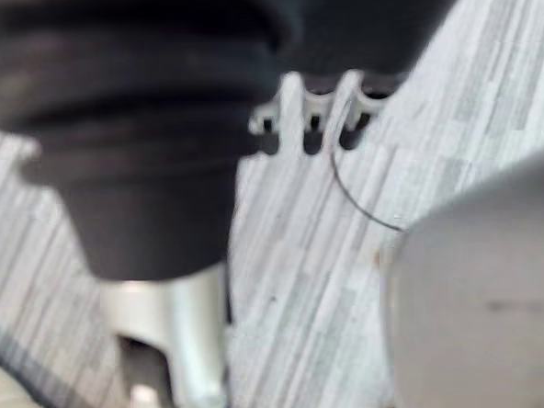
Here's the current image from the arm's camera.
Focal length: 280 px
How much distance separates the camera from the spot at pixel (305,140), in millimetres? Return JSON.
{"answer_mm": 175}
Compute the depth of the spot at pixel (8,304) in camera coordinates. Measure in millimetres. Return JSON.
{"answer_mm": 850}
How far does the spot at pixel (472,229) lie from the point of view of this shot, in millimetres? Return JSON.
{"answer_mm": 114}
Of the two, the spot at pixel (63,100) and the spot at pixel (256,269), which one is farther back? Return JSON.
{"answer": "spot at pixel (256,269)"}
